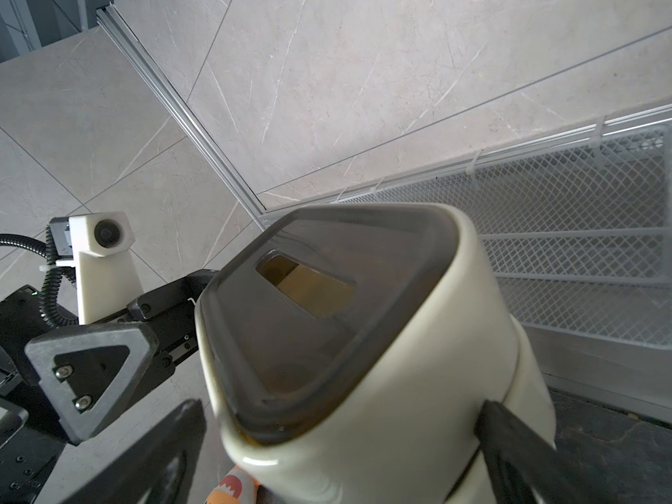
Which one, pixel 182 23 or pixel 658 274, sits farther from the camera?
pixel 182 23

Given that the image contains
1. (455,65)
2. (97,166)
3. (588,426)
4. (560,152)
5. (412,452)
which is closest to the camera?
(412,452)

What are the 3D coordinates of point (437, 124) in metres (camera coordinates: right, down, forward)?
(0.122, -0.142, 0.334)

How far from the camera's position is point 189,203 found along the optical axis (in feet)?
2.343

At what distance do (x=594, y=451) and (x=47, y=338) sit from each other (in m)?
0.634

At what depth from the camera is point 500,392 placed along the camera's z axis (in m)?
0.096

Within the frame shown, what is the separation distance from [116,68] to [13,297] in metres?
0.608

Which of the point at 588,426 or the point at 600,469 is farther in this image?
the point at 588,426

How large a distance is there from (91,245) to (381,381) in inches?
9.46

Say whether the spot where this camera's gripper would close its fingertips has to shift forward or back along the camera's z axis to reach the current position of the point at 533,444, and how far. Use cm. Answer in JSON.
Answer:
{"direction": "back", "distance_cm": 2.5}

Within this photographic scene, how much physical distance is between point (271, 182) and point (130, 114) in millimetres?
333

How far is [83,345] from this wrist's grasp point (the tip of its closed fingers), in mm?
162

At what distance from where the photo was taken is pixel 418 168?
1.286 feet

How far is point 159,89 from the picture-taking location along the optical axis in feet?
2.167

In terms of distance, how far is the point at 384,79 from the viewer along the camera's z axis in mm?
336

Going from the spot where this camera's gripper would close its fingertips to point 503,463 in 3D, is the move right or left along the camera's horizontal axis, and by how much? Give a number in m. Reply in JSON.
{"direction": "right", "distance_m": 0.045}

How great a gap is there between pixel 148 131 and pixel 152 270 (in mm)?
297

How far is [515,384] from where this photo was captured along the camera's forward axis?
0.324ft

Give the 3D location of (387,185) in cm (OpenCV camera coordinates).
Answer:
(7.7, -9.3, 41.9)

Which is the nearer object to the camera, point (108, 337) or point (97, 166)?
point (108, 337)

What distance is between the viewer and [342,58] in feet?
1.157

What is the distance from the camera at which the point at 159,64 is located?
0.633 metres

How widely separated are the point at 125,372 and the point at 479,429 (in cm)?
18.5

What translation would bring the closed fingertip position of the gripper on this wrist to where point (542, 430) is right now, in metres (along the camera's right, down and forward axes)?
(0.077, 0.014, 0.013)

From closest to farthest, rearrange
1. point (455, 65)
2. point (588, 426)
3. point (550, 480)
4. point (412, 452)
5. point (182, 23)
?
point (550, 480), point (412, 452), point (455, 65), point (588, 426), point (182, 23)

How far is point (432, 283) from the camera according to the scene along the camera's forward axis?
0.298ft

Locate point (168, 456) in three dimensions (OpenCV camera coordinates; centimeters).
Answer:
(-4.4, 5.1, 7.6)
